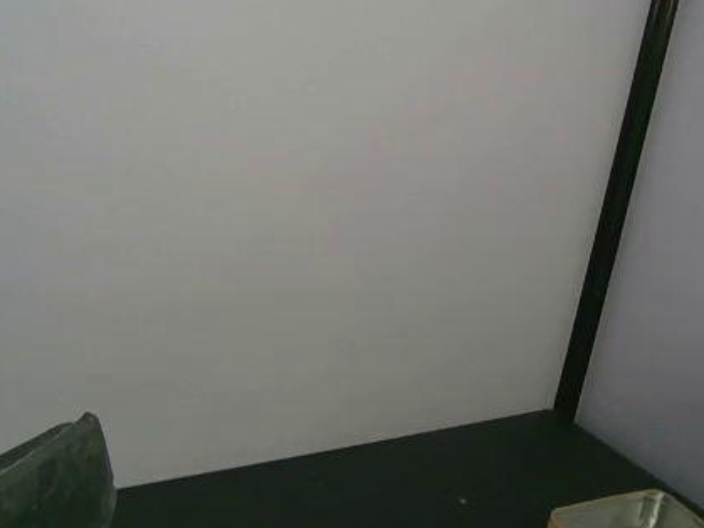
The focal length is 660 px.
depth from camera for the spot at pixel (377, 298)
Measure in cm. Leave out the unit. 87.8
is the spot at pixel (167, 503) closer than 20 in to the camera No.
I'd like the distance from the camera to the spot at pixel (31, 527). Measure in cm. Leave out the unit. 8.2
